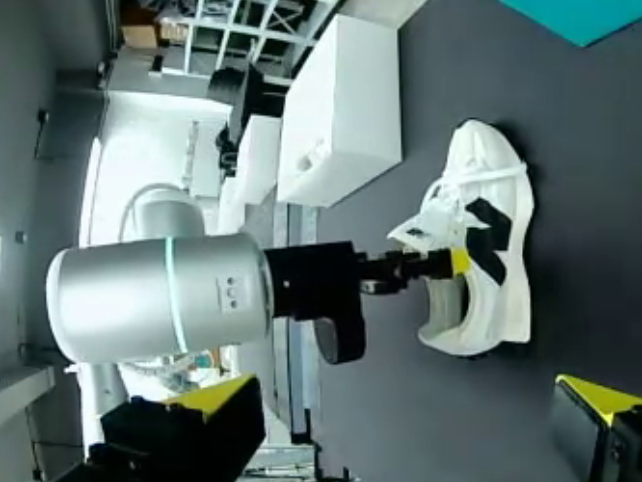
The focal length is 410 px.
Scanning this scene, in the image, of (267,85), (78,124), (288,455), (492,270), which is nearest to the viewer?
(492,270)

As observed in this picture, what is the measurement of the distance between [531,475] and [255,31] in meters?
4.526

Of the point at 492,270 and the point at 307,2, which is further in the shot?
the point at 307,2

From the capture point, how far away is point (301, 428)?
1409mm

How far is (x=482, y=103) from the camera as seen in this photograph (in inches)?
20.08

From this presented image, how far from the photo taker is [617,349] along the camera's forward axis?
0.975 ft

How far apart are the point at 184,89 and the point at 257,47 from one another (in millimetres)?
1147

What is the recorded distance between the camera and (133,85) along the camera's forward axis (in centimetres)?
466.3

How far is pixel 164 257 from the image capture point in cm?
30.5

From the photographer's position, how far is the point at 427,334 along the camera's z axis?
431mm

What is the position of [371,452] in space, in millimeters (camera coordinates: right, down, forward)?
(88, 452, 780)

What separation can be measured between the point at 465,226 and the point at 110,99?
217.54 inches

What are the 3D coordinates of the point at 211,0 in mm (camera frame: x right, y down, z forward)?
(-1194, -2292, 3374)

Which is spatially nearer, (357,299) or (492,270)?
(357,299)

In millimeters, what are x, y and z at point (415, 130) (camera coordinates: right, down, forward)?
(162, -197, 683)

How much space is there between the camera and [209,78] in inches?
193.13

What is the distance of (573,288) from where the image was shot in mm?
358

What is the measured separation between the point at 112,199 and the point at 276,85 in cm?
245.2

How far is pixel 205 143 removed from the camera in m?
4.851

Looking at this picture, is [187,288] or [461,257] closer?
[187,288]

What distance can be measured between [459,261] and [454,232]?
0.039m

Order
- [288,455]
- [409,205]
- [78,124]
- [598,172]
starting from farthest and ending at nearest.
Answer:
1. [78,124]
2. [288,455]
3. [409,205]
4. [598,172]

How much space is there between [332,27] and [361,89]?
165 mm
